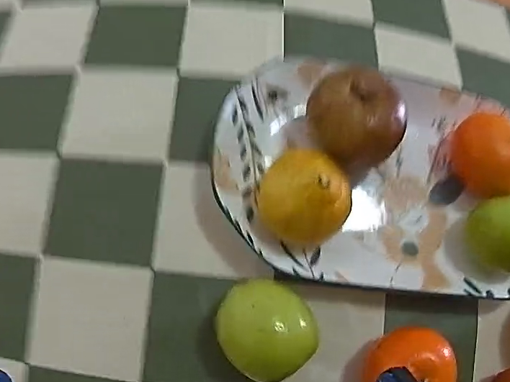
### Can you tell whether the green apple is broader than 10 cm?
No

